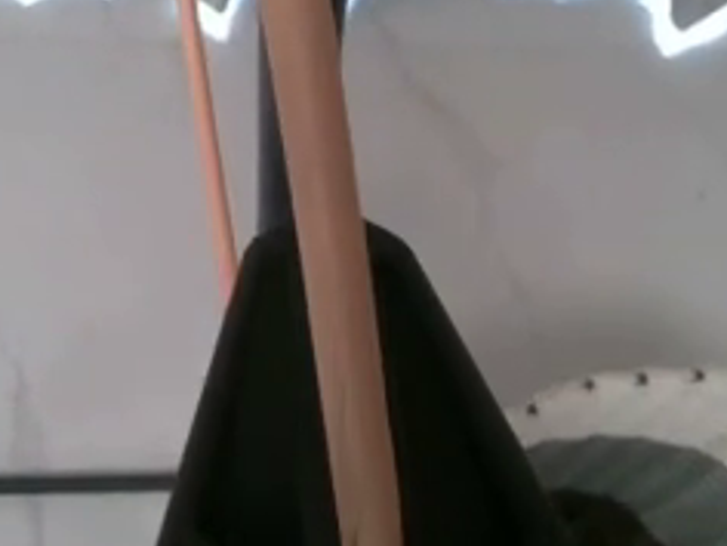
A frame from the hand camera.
### What is the true 3D distance from the spot at <546, 328> to the spot at <186, 155> (inches)? Use a full sentence.
The segment joining the spot at <546, 328> and the spot at <186, 155> has a length of 18.9 in.

### How distant is the spot at <174, 334> from the spot at <20, 485> (inches)? Use a full sentence.
The segment joining the spot at <20, 485> and the spot at <174, 334> has a length of 9.5 in.

### Is the spot at <186, 155> out past 24 in from the camera? (Y/N)
Y

### Which of these two is further from the camera: the spot at <614, 26>, the spot at <20, 485>? Use a full sentence.
Between the spot at <614, 26> and the spot at <20, 485>, the greater distance from the camera belongs to the spot at <614, 26>.

### From where this photo was taken, how far away is the spot at <666, 458> (inches)? Use a full sentence.
The camera sees the spot at <666, 458> at a depth of 33.9 in.

### How far into the scene is the spot at <174, 334>, counting from the camera (inches)? Answer in a sentence.
The distance between the camera and the spot at <174, 334> comes out to 45.1 in.

### I want to know how far the spot at <546, 328> is from the camera. Give it in inches. Use a full sentence.
The distance between the lens and the spot at <546, 328> is 47.1 in.

### I want to know how far the spot at <87, 513> is from the camera. Give it in inches. Use a full sentence.
The distance between the lens and the spot at <87, 513> is 41.7 in.

